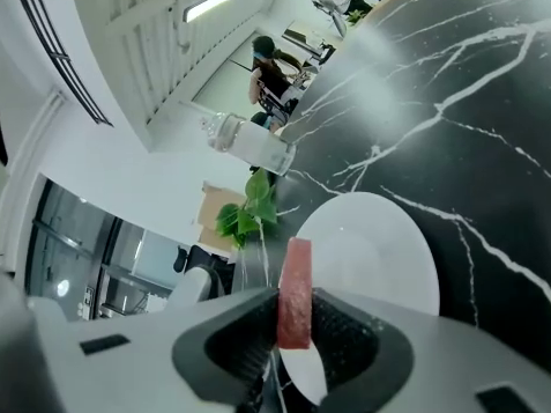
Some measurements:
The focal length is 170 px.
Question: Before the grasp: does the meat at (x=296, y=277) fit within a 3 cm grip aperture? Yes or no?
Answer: yes

